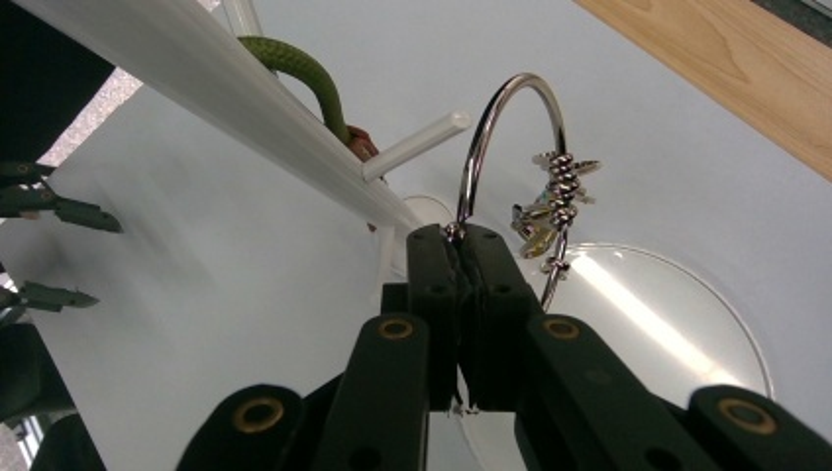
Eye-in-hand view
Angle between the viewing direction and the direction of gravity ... 18 deg
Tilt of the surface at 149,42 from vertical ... 4 deg
